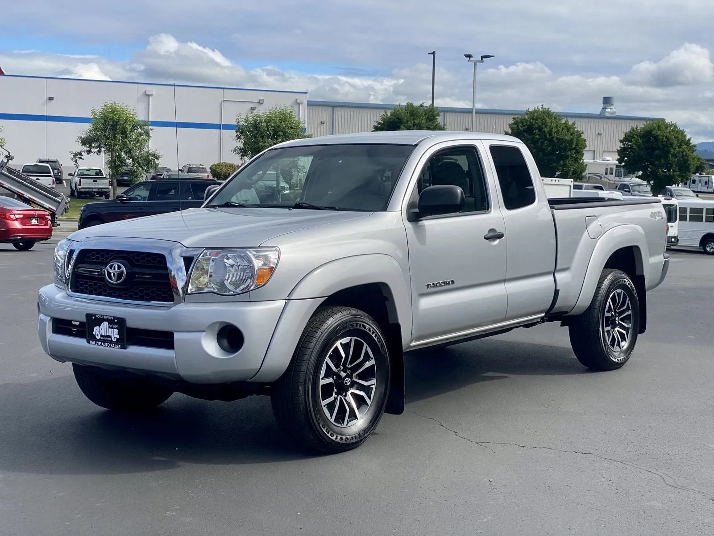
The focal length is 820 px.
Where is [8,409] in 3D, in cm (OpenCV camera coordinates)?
(-251, 102, 594)

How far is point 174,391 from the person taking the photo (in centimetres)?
534

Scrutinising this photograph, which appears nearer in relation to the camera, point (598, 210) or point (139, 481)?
point (139, 481)

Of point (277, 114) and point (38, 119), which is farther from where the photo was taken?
point (38, 119)

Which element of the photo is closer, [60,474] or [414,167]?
[60,474]

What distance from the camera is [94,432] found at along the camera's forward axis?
5.39 meters

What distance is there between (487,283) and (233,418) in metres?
2.02

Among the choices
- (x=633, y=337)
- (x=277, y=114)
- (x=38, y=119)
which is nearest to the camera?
(x=633, y=337)

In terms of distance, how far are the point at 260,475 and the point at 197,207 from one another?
245 cm

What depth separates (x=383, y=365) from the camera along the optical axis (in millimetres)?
5117

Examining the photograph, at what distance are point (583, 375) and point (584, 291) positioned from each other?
872 millimetres

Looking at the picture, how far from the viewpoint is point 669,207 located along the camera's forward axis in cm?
2586

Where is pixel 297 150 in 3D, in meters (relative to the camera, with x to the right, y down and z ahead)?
(-0.46, -0.91, 6.36)

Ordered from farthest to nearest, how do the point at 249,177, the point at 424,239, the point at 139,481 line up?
1. the point at 249,177
2. the point at 424,239
3. the point at 139,481

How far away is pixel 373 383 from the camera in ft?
16.6

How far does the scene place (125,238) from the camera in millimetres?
4773

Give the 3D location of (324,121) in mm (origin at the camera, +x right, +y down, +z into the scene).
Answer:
(-3151, -14042, 79188)

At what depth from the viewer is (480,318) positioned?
5824mm

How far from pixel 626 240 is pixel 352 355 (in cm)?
339

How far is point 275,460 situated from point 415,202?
1.88 m

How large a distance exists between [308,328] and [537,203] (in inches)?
99.9

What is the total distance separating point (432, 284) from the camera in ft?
17.8

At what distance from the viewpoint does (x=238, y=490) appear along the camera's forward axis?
4.34 metres
